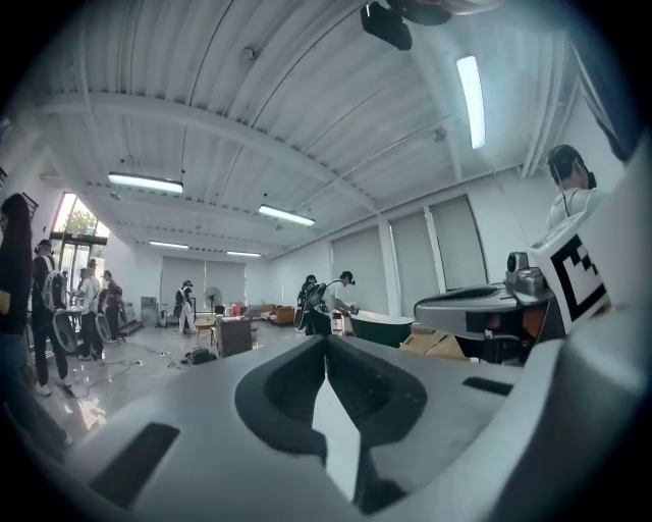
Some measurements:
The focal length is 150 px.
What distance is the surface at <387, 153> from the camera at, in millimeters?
~1980 mm

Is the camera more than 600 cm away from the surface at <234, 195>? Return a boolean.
False

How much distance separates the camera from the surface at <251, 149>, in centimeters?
~171.3 cm

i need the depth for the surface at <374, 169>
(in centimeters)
~234.8 cm

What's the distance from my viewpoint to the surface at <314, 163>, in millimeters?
~2083 mm

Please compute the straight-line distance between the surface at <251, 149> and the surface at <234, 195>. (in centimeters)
~120.5 cm

